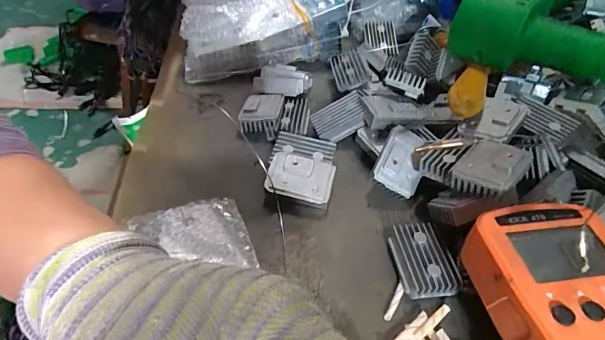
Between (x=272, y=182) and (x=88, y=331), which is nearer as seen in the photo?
(x=88, y=331)

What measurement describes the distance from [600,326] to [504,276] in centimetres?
3.8

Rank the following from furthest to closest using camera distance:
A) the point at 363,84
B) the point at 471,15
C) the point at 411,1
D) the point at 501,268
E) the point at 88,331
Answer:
the point at 411,1
the point at 363,84
the point at 471,15
the point at 501,268
the point at 88,331

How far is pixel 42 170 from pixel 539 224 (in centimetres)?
24.9

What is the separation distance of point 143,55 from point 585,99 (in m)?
0.95

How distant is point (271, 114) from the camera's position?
32.8 centimetres

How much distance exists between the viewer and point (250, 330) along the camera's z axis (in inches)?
4.38

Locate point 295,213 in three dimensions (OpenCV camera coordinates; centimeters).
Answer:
(-0.5, 3.1, 28.3)

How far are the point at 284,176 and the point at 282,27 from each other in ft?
0.56

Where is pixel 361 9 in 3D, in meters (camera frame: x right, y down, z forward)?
(0.064, -0.175, 0.442)

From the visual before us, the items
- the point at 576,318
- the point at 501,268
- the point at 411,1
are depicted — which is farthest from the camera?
the point at 411,1

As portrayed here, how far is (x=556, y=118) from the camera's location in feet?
0.96

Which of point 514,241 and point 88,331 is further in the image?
point 514,241

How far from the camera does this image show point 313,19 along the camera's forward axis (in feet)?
1.28

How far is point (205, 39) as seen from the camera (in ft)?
1.23

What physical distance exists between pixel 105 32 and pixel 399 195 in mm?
867

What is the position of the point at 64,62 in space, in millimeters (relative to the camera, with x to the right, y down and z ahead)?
(-963, -435, 1635)

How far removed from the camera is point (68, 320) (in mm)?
127

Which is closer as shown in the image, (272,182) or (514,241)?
(514,241)

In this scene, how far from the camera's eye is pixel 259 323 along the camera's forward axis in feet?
0.37

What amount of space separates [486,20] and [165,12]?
534mm

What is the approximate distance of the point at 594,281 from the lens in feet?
0.59

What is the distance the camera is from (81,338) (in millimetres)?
121
